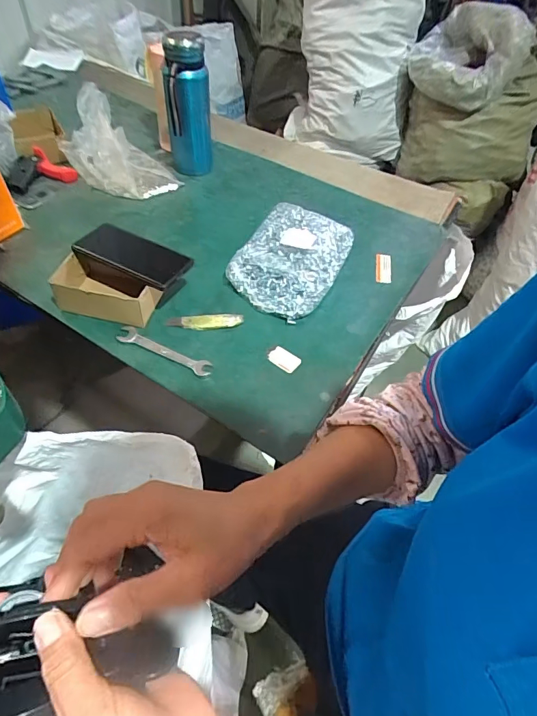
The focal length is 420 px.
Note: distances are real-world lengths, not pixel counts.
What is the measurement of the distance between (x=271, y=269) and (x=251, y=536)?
492 mm

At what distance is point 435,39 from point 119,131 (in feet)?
2.994

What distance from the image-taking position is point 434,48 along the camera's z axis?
1137 mm

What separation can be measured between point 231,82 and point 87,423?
1366 mm

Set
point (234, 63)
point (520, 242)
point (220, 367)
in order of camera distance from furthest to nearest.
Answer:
point (234, 63) > point (520, 242) > point (220, 367)

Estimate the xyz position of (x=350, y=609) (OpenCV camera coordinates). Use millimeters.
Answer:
(78, 238, 403)

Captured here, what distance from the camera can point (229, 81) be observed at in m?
1.623

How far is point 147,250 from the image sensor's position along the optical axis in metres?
0.587

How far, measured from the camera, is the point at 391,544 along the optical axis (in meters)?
0.411

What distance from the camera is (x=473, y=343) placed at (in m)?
0.319

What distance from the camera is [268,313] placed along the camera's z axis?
64.1 centimetres

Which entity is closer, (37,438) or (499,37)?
(37,438)

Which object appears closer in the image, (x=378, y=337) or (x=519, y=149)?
(x=378, y=337)

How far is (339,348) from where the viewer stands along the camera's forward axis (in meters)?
0.615

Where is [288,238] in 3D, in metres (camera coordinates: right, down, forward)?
(0.033, -0.197, 0.697)

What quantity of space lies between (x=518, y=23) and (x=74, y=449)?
3.924 feet

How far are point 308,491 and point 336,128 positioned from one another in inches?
70.80

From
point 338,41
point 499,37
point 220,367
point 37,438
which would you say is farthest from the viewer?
point 338,41

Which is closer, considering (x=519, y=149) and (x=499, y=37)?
(x=499, y=37)

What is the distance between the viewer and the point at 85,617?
0.222 metres

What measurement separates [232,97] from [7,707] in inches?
75.72

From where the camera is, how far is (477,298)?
151.4 cm

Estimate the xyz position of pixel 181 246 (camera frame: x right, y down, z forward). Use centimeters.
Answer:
(-14.7, -18.9, 71.9)
